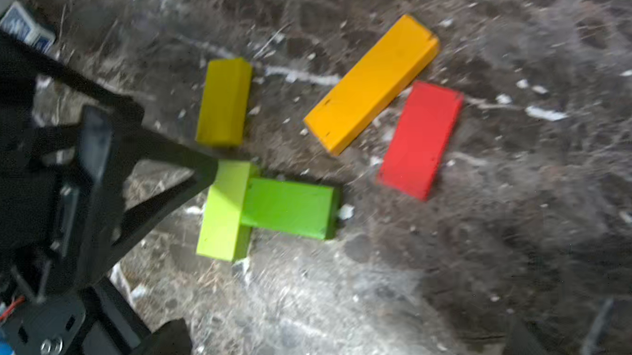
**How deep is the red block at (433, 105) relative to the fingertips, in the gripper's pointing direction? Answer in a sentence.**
In the gripper's forward direction, the gap from the tips to the red block at (433, 105) measures 11.1 centimeters.

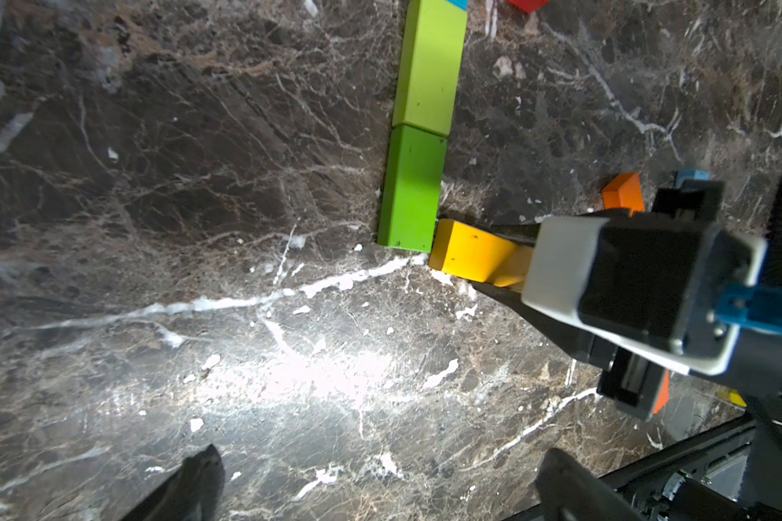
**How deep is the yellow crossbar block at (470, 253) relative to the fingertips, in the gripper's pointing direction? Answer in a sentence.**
In the gripper's forward direction, the gap from the tips to the yellow crossbar block at (470, 253) measures 12.2 centimeters.

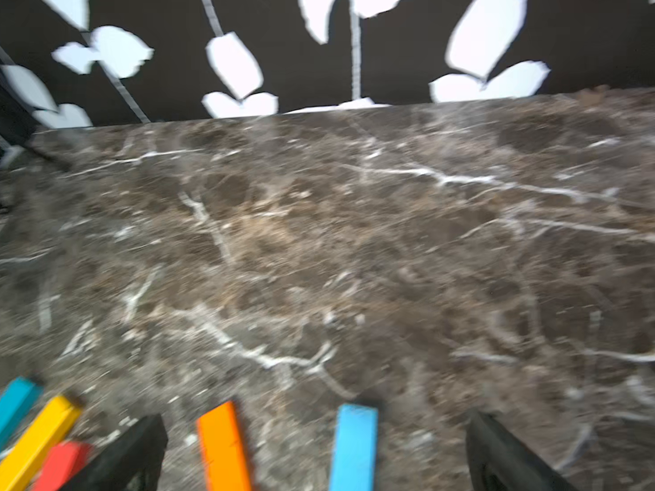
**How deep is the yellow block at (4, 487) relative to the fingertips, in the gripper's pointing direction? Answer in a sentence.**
In the gripper's forward direction, the gap from the tips to the yellow block at (4, 487) measures 8.7 centimeters.

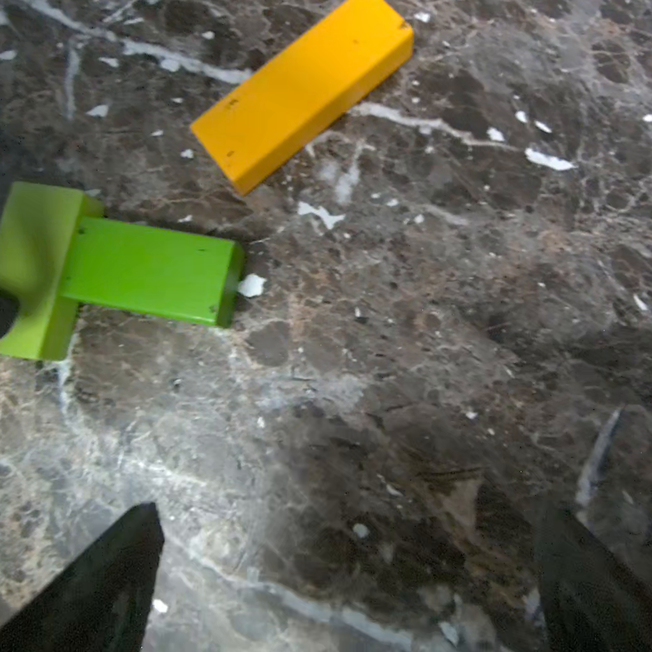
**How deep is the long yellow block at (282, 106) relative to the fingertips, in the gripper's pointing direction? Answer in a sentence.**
In the gripper's forward direction, the gap from the tips to the long yellow block at (282, 106) measures 11.1 centimeters.

